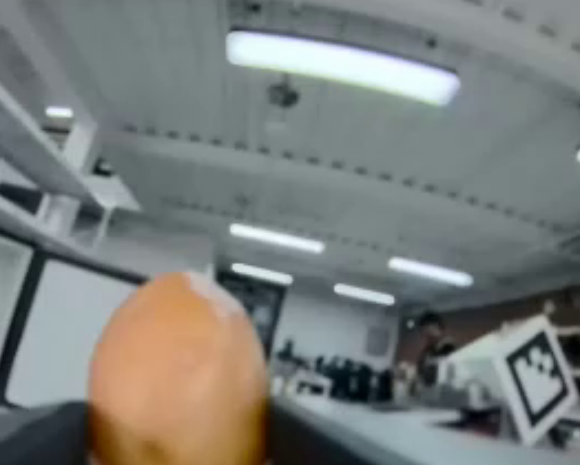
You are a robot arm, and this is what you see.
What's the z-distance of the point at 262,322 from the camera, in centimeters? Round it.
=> 627cm
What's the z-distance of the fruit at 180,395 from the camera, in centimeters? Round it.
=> 8cm
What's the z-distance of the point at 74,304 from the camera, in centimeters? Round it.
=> 72cm
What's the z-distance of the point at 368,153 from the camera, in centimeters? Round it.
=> 306cm
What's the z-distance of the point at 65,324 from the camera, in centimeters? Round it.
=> 70cm
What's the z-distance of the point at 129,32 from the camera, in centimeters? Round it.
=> 189cm
